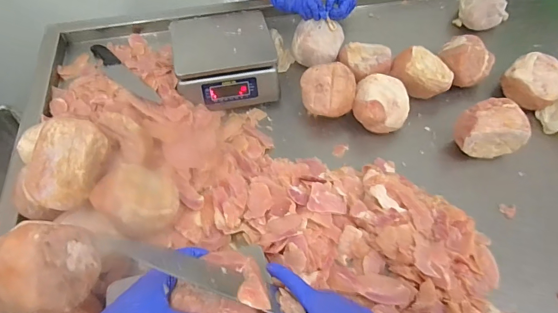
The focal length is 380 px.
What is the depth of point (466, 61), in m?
0.88
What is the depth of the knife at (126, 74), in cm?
89.0
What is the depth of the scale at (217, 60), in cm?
89.9
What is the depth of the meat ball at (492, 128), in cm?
79.7
